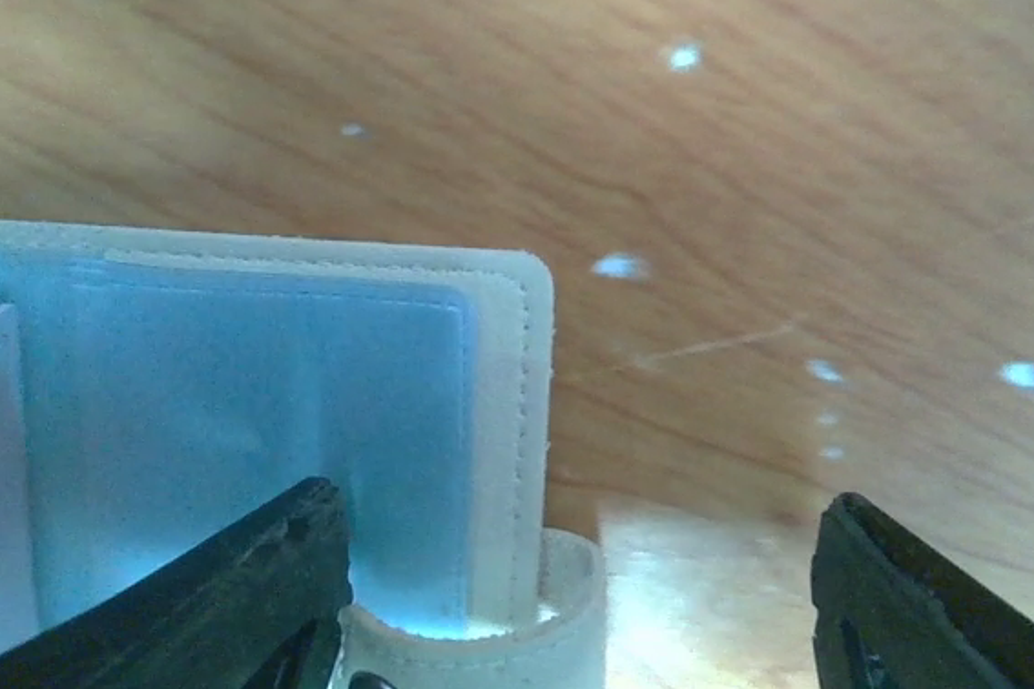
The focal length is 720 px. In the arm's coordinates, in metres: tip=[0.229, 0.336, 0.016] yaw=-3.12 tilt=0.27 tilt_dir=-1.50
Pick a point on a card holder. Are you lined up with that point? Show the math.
Card holder: at (201, 372)
Where the gripper would land: (591, 494)
Offset right in the image ≈ -0.053 m
Offset up in the image ≈ 0.020 m
Image right, in the arm's axes = (cos(yaw), sin(yaw)) = (cos(-3.12), sin(-3.12)) = (-1.000, -0.022)
Image up, in the arm's axes = (-sin(yaw), cos(yaw)) = (0.022, -1.000)
Move = offset right × image right + offset up × image up = -0.053 × (-1.000, -0.022) + 0.020 × (0.022, -1.000) = (0.053, -0.019) m
Goal = tip + move = (0.229, 0.336) + (0.053, -0.019) = (0.282, 0.317) m
Length of the move = √(0.053² + (-0.019)²) = 0.056 m
Lined up (within 0.02 m)? 0.056 ≥ 0.02, so no
